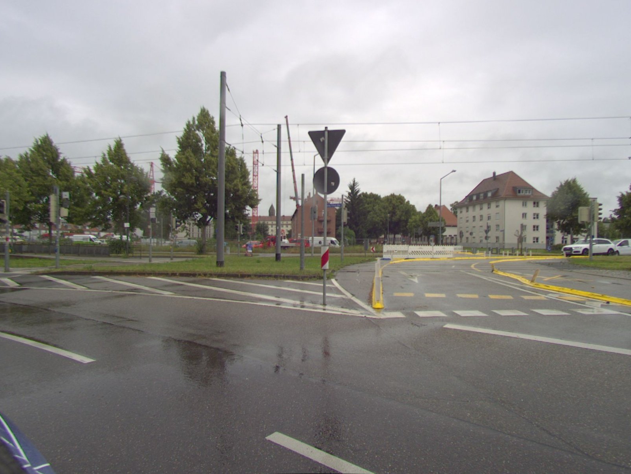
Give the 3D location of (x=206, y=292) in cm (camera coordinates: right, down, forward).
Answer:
(-288, 141, 1045)

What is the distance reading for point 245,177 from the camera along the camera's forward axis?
40189 millimetres

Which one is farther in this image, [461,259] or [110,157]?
[110,157]

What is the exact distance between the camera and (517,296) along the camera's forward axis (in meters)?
8.73

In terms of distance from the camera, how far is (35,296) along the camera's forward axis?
10.2m

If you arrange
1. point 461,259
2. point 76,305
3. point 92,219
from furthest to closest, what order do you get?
point 92,219 > point 461,259 > point 76,305

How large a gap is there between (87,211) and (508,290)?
45464mm

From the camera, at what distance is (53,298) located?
32.0ft

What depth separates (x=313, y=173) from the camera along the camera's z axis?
27.6 feet

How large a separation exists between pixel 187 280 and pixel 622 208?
62.4 meters

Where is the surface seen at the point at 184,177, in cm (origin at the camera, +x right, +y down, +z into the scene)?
(-1252, -546, 3777)

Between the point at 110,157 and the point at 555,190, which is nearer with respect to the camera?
the point at 110,157

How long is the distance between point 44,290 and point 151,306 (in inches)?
635

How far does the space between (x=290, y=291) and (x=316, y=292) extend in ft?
2.30

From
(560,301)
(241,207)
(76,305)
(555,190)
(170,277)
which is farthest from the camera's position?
(555,190)

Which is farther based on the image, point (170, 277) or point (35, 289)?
point (170, 277)

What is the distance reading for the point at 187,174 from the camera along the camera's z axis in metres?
37.9

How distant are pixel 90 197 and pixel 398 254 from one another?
3533 cm

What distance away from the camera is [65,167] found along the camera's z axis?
46.3 metres

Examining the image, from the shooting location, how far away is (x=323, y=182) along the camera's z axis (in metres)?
8.49

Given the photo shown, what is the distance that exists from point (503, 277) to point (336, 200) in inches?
496

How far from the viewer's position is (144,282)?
1295cm

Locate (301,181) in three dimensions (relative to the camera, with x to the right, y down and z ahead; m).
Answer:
(-0.52, -1.95, 14.14)
